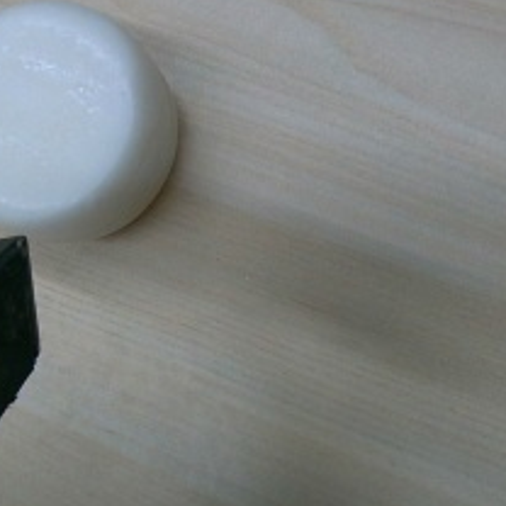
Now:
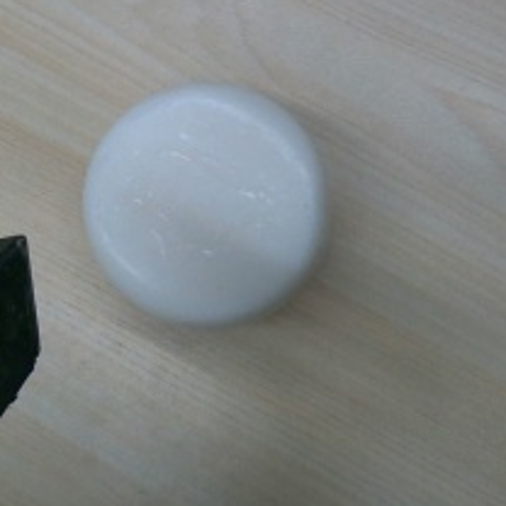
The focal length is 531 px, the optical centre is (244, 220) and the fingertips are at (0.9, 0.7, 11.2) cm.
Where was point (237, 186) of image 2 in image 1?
[56, 85]
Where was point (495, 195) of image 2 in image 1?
[344, 80]
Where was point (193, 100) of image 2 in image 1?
[14, 17]
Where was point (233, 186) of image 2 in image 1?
[53, 86]
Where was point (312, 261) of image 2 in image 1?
[140, 148]
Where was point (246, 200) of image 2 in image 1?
[66, 97]
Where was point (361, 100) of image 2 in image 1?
[205, 13]
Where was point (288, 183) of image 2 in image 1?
[103, 75]
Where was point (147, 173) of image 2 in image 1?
out of view
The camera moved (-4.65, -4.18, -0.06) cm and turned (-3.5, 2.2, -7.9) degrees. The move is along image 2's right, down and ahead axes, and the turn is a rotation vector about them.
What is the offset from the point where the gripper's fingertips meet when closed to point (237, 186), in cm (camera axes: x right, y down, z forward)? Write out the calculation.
Match in image 1: (56, 85)
Lens distortion: small
Without the rotation = (56, 85) rotated by (3.5, -2.2, 7.9) degrees = (52, 21)
Disparity in x = 52 - 237 = -185 px
Pixels from centre = 52 - 244 = -192 px
Depth = (focal length · move right - pixels from centre · move ahead) / disparity = (531 · (-4.65) - (-192) · (-0.06)) / (-185) = (-2469.15 - 11.52) / (-185) = -2480.67 / (-185) = 13.4 cm
Right of the camera = (x - centre x) · depth / focal length = (237 - 244) · 13.4 / 531 = -0.2 cm
Down from the camera = (y - centre y) · depth / focal length = (186 - 220) · 13.4 / 531 = -0.9 cm
From the fingertips = (right, down, depth) - fingertips = (-0.2, -0.9, 13.4) - (0.9, 0.7, 11.2) = (-1.1, -1.6, 2.2) cm
Between the fingers? no
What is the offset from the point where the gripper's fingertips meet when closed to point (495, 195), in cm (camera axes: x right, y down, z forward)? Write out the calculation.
Match in image 1: (344, 80)
Lens distortion: small
Without the rotation = (344, 80) rotated by (3.5, -2.2, 7.9) degrees = (345, 60)
Disparity in x = 345 - 495 = -150 px
Pixels from centre = 345 - 244 = 101 px
Depth = (focal length · move right - pixels from centre · move ahead) / disparity = (531 · (-4.65) - 101 · (-0.06)) / (-150) = (-2469.15 - (-6.06)) / (-150) = -2463.09 / (-150) = 16.4 cm
Right of the camera = (x - centre x) · depth / focal length = (495 - 244) · 16.4 / 531 = 7.8 cm
Down from the camera = (y - centre y) · depth / focal length = (195 - 220) · 16.4 / 531 = -0.8 cm
From the fingertips = (right, down, depth) - fingertips = (7.8, -0.8, 16.4) - (0.9, 0.7, 11.2) = (6.9, -1.5, 5.2) cm
Between the fingers? no
